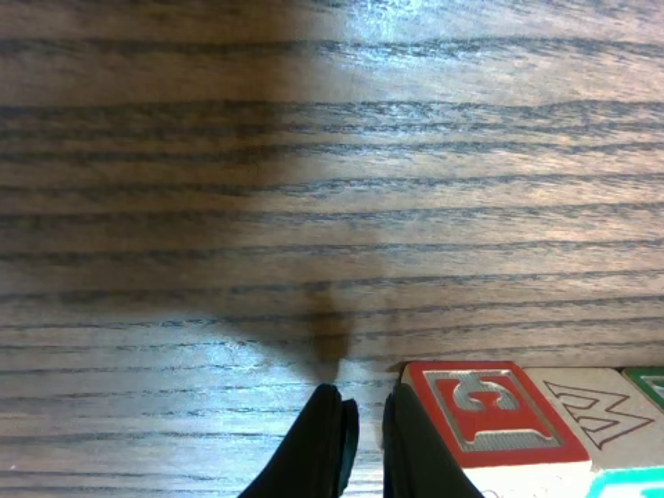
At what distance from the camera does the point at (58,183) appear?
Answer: 7.7 centimeters
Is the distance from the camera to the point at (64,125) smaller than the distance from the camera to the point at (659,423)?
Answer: Yes
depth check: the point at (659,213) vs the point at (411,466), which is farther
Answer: The point at (659,213)
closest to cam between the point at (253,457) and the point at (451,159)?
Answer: The point at (451,159)
